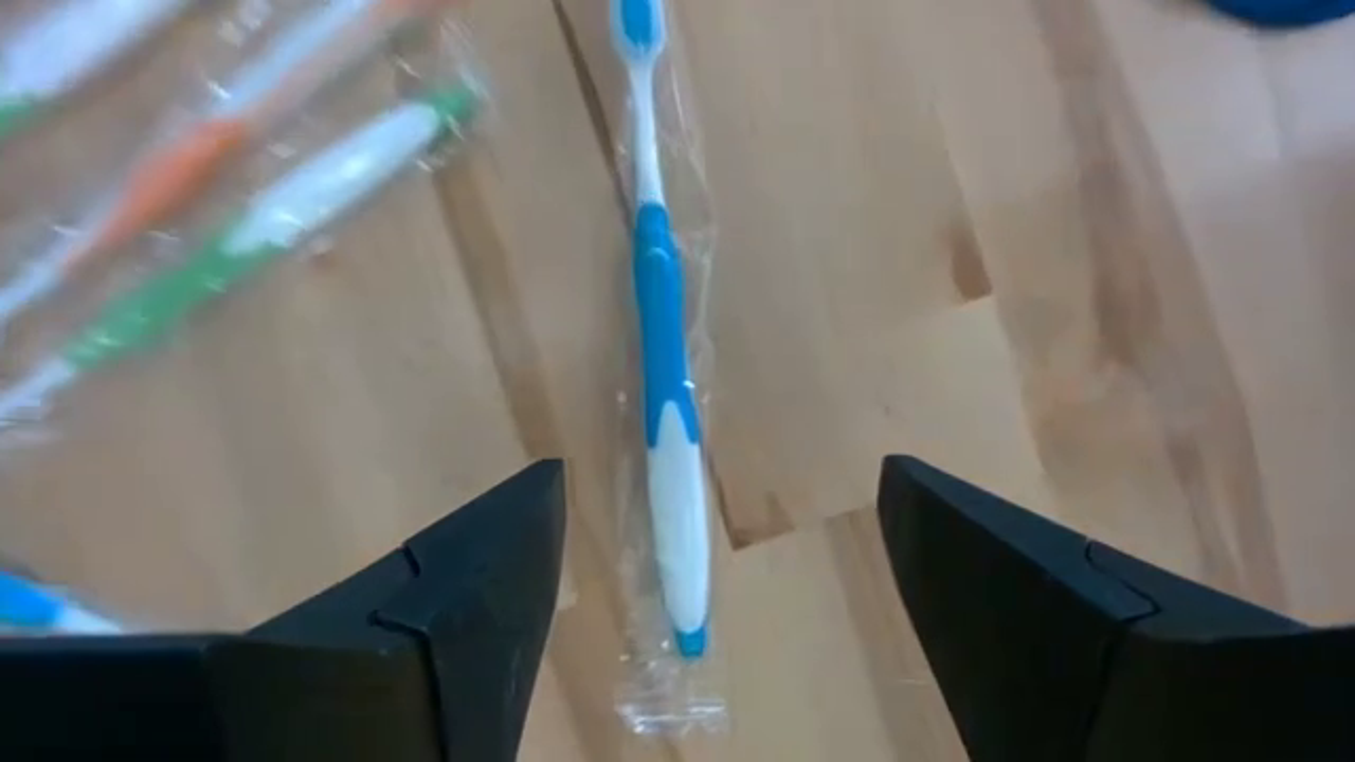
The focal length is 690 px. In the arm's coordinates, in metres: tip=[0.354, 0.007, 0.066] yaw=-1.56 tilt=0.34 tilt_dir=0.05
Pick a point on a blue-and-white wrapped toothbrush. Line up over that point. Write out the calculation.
Blue-and-white wrapped toothbrush: pixel (661, 363)
Spot straight below the gripper: (718, 438)
Offset right in the image ≈ -0.015 m
Offset up in the image ≈ 0.020 m
Image right, in the arm's axes = (cos(yaw), sin(yaw)) = (cos(-1.56), sin(-1.56)) = (0.011, -1.000)
Image up, in the arm's axes = (-sin(yaw), cos(yaw)) = (1.000, 0.011)
Move = offset right * image right + offset up * image up = -0.015 * (0.011, -1.000) + 0.020 * (1.000, 0.011) = (0.020, 0.015) m
Target = tip + move = (0.354, 0.007) + (0.020, 0.015) = (0.374, 0.022) m
Length of the move = sqrt(0.020^2 + 0.015^2) = 0.025 m
Already lined up (within 0.02 m)? 0.025 >= 0.02, so no
